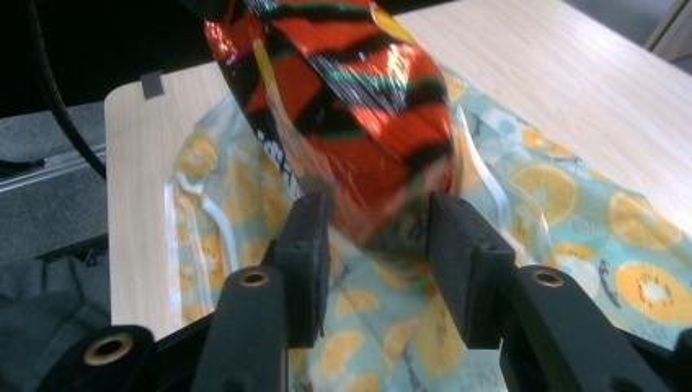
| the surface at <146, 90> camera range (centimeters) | 38.4 |
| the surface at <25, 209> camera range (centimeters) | 111.6 |
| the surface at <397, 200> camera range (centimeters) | 10.4 |
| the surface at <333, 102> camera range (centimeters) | 11.0 |
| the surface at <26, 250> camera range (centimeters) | 103.1 |
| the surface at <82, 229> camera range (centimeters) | 106.9 |
